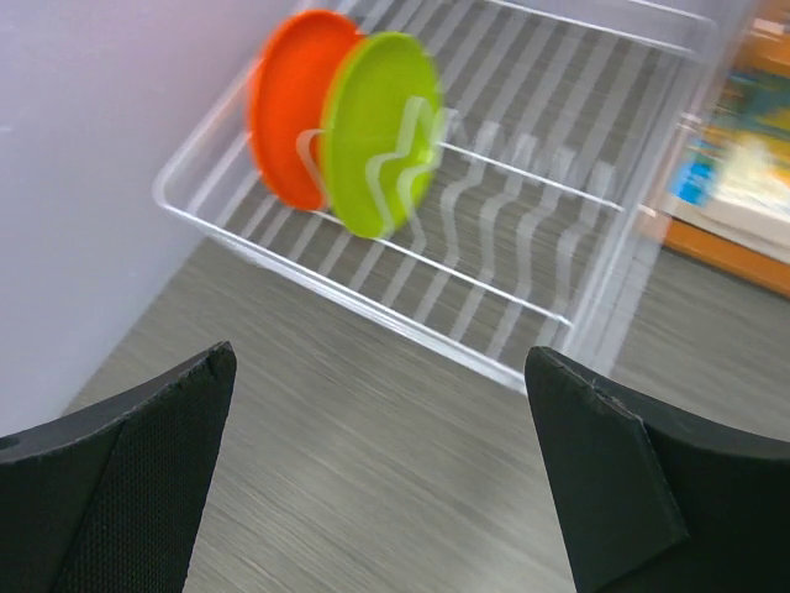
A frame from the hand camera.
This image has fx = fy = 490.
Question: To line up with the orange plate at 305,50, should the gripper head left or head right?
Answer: Left.

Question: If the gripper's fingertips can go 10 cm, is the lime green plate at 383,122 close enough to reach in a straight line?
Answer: No.

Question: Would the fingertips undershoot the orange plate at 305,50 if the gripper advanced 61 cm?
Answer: No.

